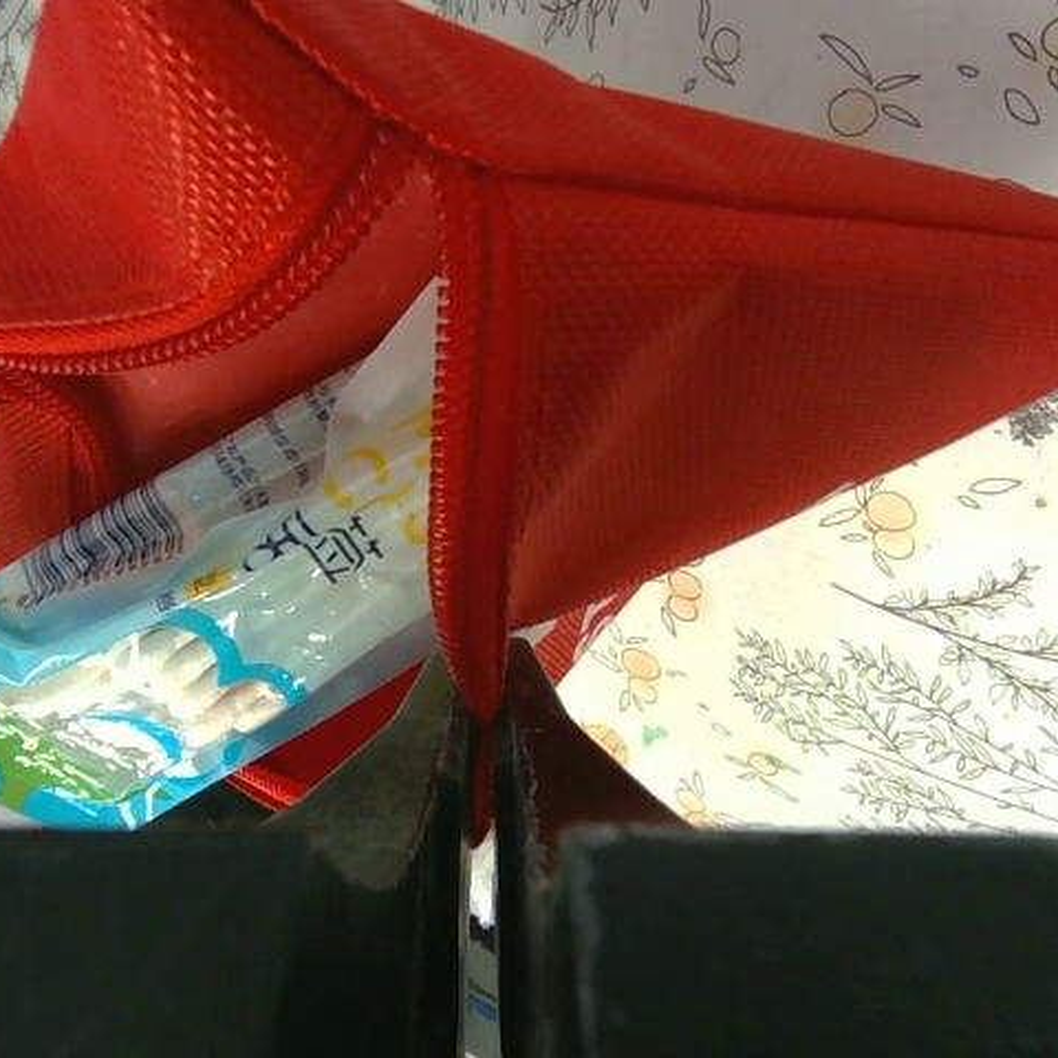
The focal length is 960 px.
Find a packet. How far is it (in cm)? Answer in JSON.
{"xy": [82, 682], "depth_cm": 13.1}
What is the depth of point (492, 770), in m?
0.091
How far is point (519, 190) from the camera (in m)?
0.083
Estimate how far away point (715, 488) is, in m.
0.107
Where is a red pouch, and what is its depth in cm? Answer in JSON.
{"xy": [759, 307], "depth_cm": 9.5}
